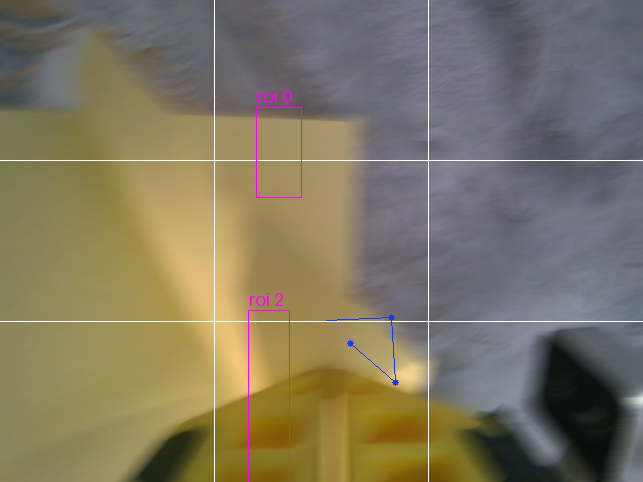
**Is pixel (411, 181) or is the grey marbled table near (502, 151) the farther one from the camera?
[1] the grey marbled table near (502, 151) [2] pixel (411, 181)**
1

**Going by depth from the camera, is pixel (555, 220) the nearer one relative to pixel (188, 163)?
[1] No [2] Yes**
1

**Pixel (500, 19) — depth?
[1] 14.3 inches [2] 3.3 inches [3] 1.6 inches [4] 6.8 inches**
4

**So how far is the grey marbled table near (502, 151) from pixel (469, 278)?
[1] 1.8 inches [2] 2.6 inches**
2

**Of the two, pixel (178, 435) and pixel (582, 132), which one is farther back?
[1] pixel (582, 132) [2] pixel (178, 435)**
1

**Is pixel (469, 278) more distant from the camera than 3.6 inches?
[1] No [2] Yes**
2

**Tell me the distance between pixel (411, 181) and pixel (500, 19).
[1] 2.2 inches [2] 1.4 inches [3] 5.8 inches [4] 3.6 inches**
4

